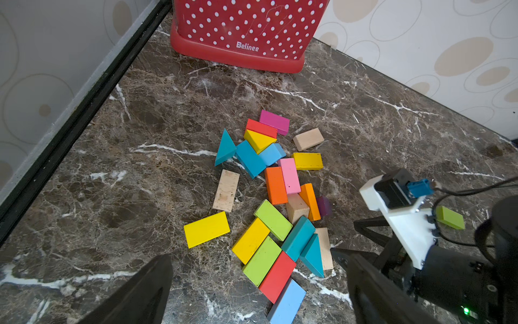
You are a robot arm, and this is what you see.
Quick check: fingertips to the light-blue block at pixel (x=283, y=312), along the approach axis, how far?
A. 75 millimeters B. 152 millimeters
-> A
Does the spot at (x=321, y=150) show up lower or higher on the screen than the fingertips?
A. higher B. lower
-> A
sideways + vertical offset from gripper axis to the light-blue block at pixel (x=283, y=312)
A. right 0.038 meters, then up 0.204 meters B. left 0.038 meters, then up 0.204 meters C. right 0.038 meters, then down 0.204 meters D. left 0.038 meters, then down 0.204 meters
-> C
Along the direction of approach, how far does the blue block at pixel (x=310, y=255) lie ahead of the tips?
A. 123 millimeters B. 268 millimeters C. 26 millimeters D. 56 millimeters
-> A
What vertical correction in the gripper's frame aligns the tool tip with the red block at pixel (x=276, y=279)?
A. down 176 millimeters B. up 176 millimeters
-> A
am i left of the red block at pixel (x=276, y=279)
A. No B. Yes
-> B
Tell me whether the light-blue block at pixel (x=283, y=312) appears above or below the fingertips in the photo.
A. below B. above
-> A
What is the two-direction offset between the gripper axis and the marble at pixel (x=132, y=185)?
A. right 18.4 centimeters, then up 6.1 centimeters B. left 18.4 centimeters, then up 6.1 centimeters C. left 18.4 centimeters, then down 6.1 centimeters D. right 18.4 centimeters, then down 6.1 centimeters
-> C
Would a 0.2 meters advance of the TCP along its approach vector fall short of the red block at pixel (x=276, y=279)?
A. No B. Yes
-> A
